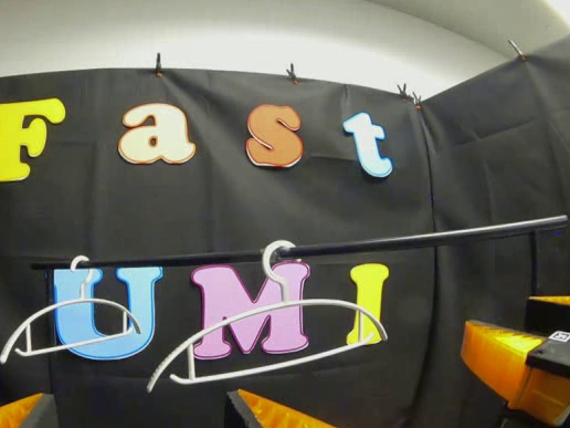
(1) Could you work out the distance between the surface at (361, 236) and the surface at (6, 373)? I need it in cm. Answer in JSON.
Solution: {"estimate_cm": 124.1}
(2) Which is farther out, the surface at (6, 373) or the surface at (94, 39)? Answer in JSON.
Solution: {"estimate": "surface at (94, 39)"}
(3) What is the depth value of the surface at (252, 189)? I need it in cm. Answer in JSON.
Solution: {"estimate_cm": 113.6}
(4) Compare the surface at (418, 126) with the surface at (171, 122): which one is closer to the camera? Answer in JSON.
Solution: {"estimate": "surface at (171, 122)"}
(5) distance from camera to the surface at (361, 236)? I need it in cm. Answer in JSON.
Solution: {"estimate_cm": 123.5}
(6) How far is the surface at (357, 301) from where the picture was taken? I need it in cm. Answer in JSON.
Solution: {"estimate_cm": 113.3}
